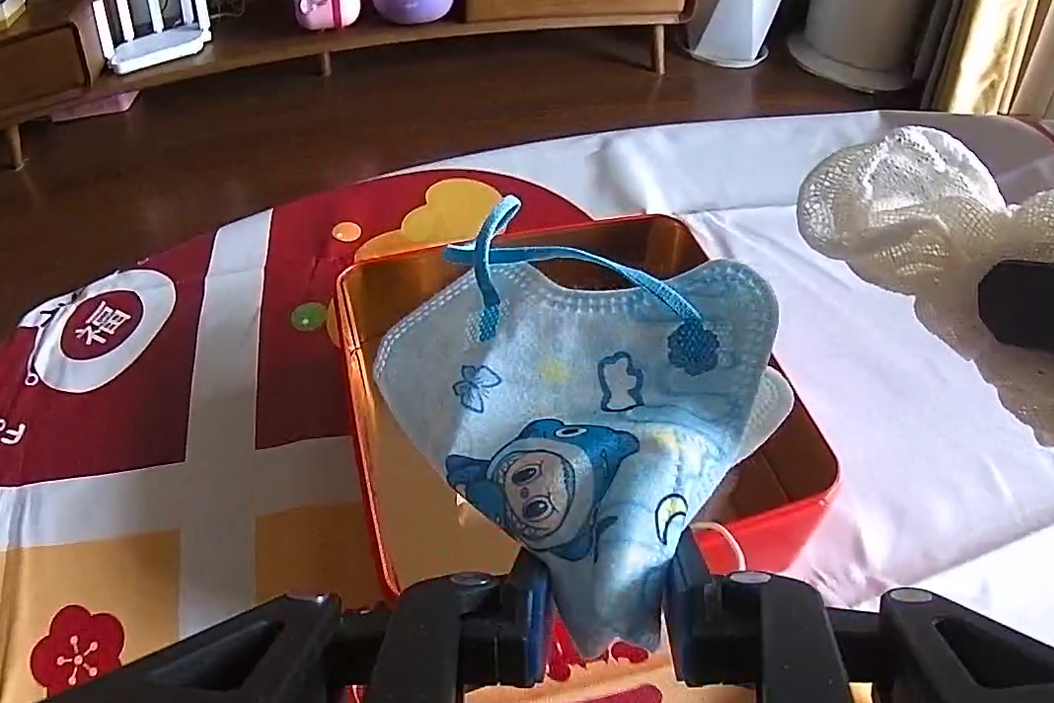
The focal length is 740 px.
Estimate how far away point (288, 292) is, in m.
0.41
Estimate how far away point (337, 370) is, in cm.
37.2
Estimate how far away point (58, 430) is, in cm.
32.4
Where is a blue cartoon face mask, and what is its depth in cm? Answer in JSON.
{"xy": [575, 389], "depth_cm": 15.2}
